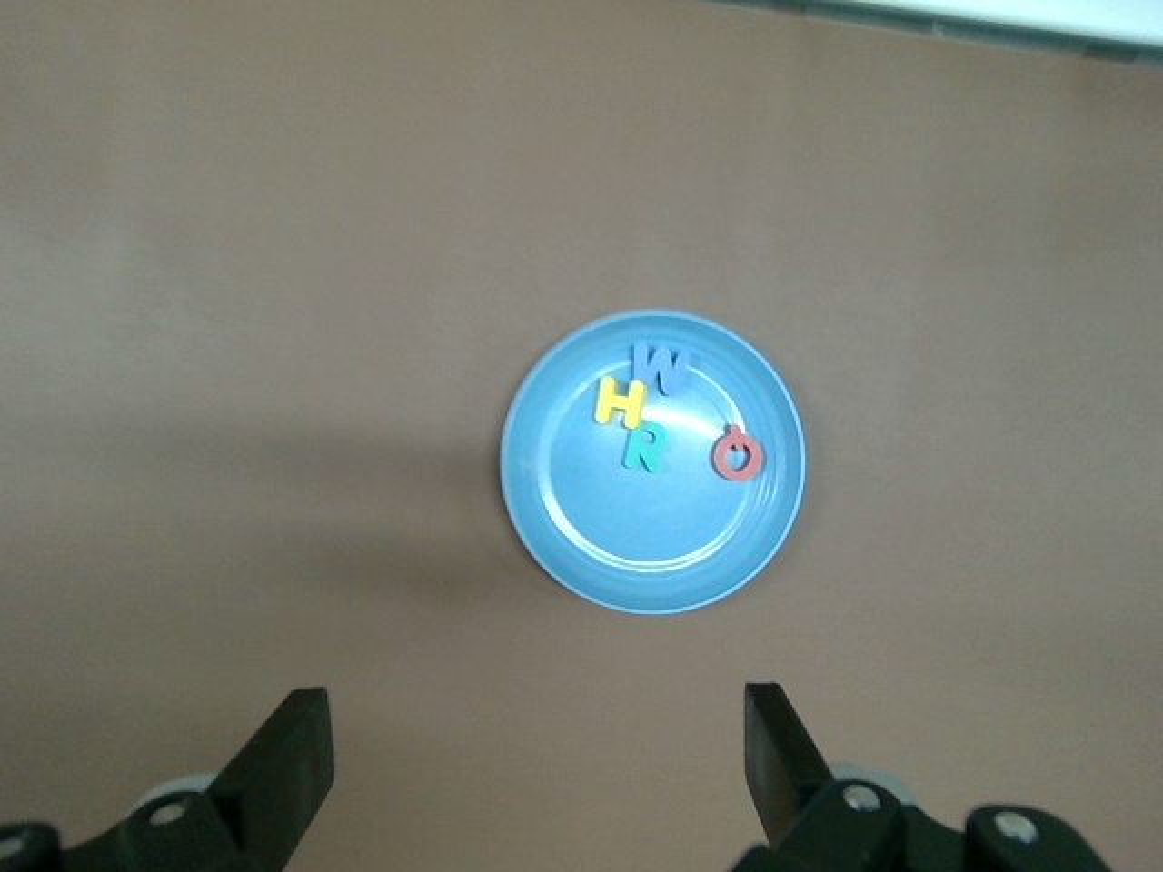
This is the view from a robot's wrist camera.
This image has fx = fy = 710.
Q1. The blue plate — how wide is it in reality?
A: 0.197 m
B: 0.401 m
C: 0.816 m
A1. A: 0.197 m

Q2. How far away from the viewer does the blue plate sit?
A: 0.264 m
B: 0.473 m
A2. B: 0.473 m

